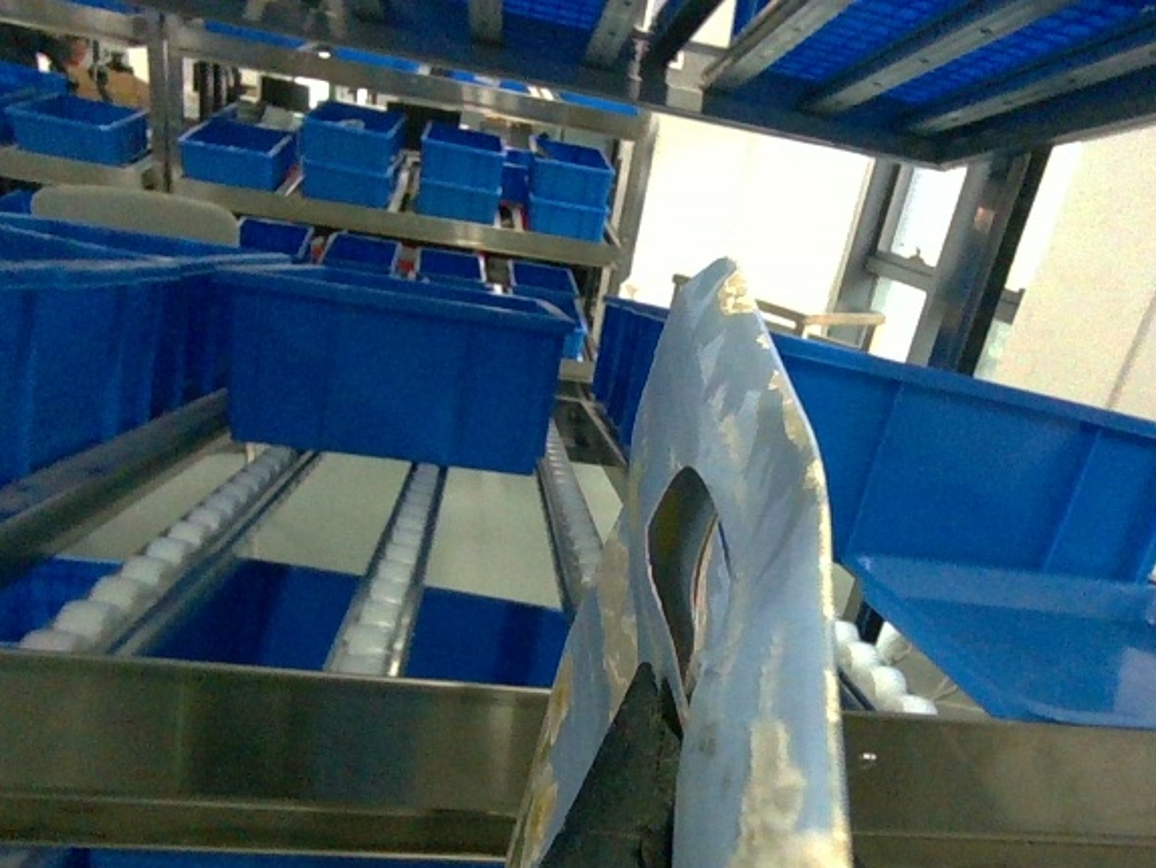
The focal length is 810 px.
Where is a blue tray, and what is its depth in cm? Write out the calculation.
Pixel: (352, 362)
Edges: (234, 347), (554, 387)
Span in the image = sqrt((554 - 234)^2 + (387 - 347)^2) = 322 px
Real span: about 29.4 cm
Distance = focal length * real span / span in the image = 810 * 29.4 / 322 = 74.0 cm
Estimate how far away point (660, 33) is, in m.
0.926
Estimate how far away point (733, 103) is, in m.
1.046
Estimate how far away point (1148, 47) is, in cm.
69.2
